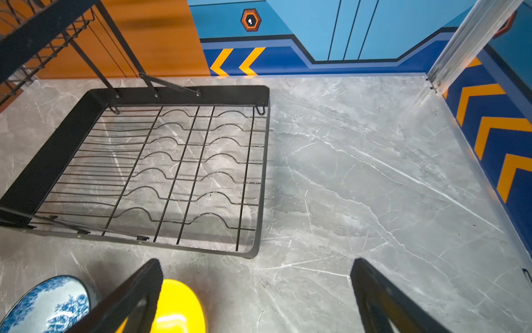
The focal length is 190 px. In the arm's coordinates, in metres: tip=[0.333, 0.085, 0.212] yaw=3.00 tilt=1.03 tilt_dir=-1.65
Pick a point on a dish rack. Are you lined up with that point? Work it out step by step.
Dish rack: at (146, 170)
Going straight down, the gripper lands at: (273, 279)
Error right in the image ≈ -0.244 m
Error up in the image ≈ 0.178 m
Image right, in the arm's axes = (cos(yaw), sin(yaw)) = (cos(3.00), sin(3.00)) = (-0.990, 0.141)
Image up, in the arm's axes = (-sin(yaw), cos(yaw)) = (-0.141, -0.990)
Move = error right * image right + error up * image up = -0.244 * (-0.990, 0.141) + 0.178 * (-0.141, -0.990) = (0.216, -0.211) m
Target = tip + move = (0.333, 0.085) + (0.216, -0.211) = (0.549, -0.126) m
Distance to move = sqrt(0.216^2 + (-0.211)^2) = 0.302 m
Lined up (within 0.02 m)? 0.302 >= 0.02, so no
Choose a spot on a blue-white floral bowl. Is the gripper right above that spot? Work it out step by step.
Blue-white floral bowl: at (56, 303)
Going straight down, the gripper lands at: (273, 279)
Error right in the image ≈ -0.304 m
Error up in the image ≈ -0.024 m
Image right, in the arm's axes = (cos(yaw), sin(yaw)) = (cos(3.00), sin(3.00)) = (-0.990, 0.141)
Image up, in the arm's axes = (-sin(yaw), cos(yaw)) = (-0.141, -0.990)
Move = error right * image right + error up * image up = -0.304 * (-0.990, 0.141) + (-0.024) * (-0.141, -0.990) = (0.304, -0.019) m
Target = tip + move = (0.333, 0.085) + (0.304, -0.019) = (0.637, 0.066) m
Distance to move = sqrt(0.304^2 + (-0.019)^2) = 0.305 m
Lined up (within 0.02 m)? 0.305 >= 0.02, so no
